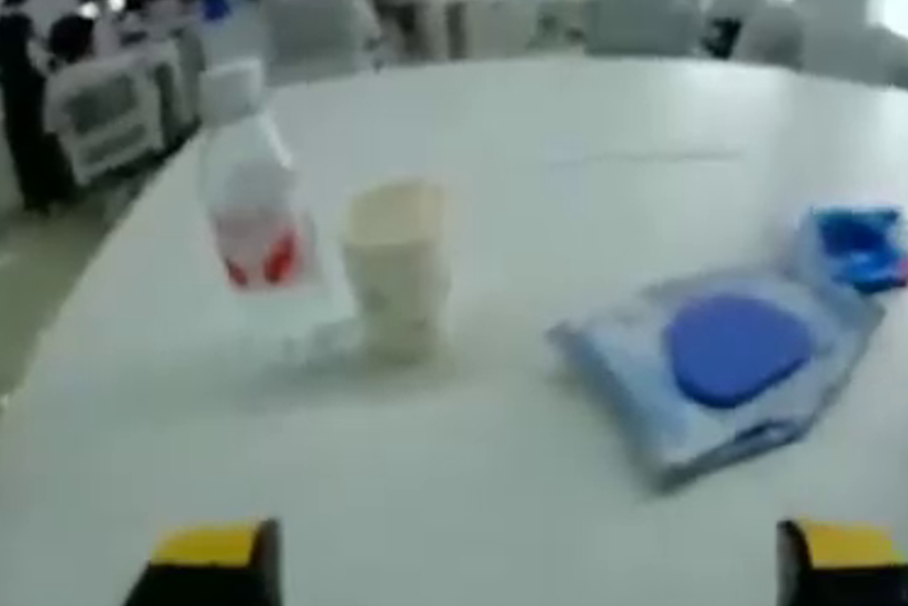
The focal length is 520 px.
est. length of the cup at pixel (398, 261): 10 cm
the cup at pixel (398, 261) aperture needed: 5 cm
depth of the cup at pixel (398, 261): 26 cm
